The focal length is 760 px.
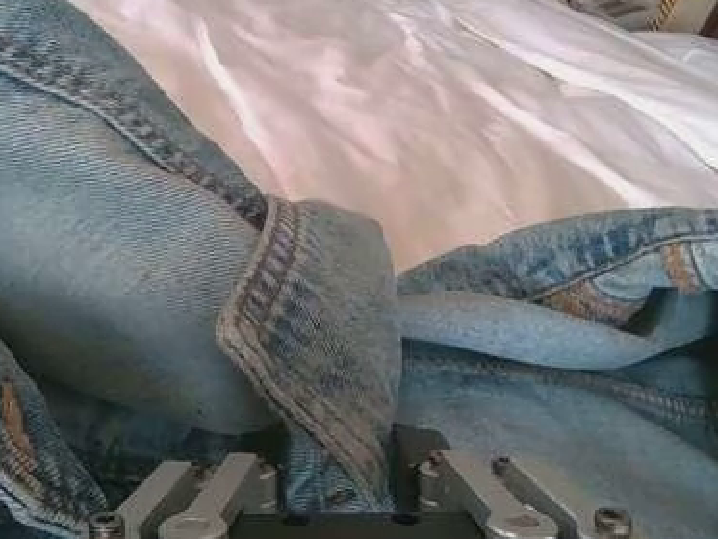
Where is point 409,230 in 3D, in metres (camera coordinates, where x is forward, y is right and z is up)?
(0.453, 0.029, 0.023)

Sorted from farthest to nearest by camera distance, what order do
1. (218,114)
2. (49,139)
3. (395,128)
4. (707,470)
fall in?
(395,128) → (218,114) → (707,470) → (49,139)

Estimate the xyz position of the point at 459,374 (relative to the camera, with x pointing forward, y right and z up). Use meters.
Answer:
(0.302, 0.039, -0.041)

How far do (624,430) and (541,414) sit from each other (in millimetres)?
40

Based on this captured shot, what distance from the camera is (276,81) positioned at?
58.2 cm

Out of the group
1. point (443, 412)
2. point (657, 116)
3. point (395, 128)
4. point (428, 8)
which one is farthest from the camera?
point (428, 8)

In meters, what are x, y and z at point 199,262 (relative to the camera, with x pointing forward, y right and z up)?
(0.203, -0.043, 0.002)

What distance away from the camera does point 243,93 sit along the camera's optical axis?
52.1 cm

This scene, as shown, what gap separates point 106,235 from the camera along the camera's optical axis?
19.8 cm

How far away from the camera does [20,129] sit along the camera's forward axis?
0.640 ft

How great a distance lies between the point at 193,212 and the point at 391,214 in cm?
26.4

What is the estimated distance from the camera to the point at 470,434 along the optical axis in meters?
0.281

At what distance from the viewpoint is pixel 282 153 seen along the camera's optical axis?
0.459 meters

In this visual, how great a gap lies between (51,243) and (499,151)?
482 mm

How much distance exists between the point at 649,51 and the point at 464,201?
2.929 ft

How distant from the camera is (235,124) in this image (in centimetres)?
47.5

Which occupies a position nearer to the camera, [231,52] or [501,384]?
[501,384]

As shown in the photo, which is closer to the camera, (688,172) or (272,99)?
(272,99)

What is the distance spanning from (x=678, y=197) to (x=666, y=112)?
294 millimetres

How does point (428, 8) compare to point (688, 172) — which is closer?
point (688, 172)

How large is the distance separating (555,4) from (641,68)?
1.230 feet

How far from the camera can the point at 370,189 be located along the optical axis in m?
0.478

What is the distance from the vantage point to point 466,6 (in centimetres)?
137.1
